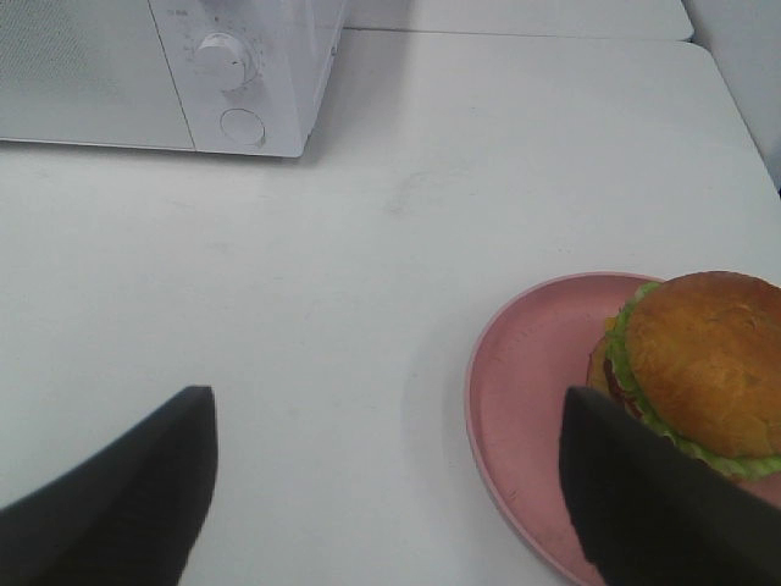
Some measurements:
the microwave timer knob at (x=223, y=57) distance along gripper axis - 35.3 cm.
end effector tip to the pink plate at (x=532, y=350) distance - 29.7 cm.
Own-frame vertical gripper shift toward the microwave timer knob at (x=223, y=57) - Up.
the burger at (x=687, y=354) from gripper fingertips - 27.6 cm.
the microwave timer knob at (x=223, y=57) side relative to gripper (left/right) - Left.
